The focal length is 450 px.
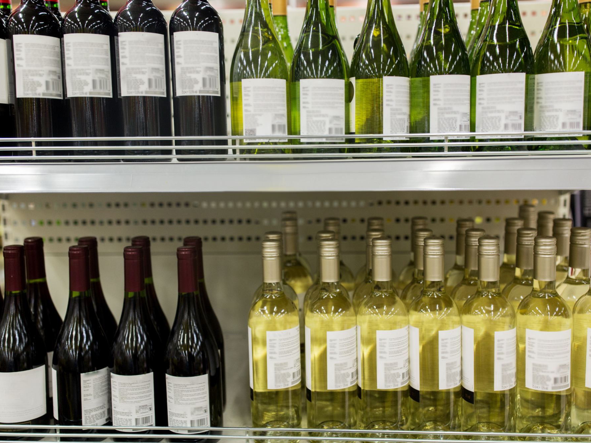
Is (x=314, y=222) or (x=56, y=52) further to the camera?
(x=314, y=222)

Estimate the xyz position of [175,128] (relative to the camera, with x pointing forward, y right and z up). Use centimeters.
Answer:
(88, -23, 18)

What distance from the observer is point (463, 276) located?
3.38 ft

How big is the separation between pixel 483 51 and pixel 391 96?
1.18ft

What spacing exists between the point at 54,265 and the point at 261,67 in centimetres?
81

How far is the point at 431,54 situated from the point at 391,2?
30cm

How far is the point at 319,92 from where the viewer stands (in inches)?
31.8

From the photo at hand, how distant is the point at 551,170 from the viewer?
0.72m

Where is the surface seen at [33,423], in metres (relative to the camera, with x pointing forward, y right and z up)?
(0.92, -0.52, -0.40)

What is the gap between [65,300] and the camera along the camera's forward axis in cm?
133

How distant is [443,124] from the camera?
0.82m

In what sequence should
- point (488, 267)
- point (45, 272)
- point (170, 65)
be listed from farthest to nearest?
point (45, 272) > point (170, 65) > point (488, 267)

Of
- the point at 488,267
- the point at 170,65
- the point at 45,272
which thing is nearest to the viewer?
the point at 488,267

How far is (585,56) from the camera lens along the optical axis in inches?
37.8

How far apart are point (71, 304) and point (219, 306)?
430 mm

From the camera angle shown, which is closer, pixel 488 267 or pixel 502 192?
pixel 488 267

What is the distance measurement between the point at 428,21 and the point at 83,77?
0.76 m

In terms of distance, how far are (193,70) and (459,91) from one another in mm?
484

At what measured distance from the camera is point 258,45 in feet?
3.47

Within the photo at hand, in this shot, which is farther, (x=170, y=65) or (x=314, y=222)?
(x=314, y=222)

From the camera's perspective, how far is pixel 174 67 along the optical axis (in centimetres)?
86

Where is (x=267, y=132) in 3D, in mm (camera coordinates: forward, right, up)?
(819, -49, 161)

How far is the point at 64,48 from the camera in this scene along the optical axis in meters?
0.86
